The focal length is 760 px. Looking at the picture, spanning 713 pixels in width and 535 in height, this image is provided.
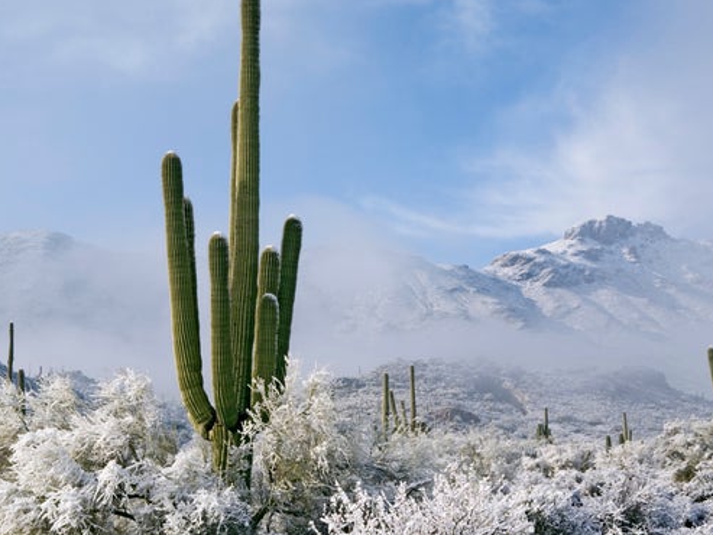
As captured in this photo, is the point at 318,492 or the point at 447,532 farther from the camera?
the point at 318,492

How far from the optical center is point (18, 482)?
964 cm

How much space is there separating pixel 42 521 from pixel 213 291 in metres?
3.55

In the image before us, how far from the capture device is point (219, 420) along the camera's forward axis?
34.2 ft

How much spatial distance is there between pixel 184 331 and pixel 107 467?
212 cm

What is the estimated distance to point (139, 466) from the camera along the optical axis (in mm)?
9737

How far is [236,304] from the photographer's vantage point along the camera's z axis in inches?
436

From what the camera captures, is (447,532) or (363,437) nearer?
(447,532)

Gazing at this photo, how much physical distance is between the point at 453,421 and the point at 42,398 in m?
60.1

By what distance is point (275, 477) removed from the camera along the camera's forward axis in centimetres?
994

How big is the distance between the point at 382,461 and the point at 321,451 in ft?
7.49

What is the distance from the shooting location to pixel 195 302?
10.5 m

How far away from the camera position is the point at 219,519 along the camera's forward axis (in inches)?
349

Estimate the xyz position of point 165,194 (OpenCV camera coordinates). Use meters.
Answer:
(-2.69, -1.03, 10.68)

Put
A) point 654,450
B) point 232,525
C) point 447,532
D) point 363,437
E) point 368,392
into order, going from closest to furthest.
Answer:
point 447,532
point 232,525
point 363,437
point 654,450
point 368,392

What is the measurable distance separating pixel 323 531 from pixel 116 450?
2.92 metres

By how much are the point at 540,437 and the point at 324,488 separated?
28981 millimetres

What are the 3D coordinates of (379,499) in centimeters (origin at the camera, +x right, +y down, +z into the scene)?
(20, 206, 669)

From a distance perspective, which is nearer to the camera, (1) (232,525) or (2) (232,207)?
(1) (232,525)

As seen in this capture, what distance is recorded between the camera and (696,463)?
2207cm

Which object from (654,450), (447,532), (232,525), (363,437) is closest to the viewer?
(447,532)

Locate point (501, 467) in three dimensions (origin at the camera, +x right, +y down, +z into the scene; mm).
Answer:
(3324, 4607, 17353)

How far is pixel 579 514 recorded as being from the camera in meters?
10.6
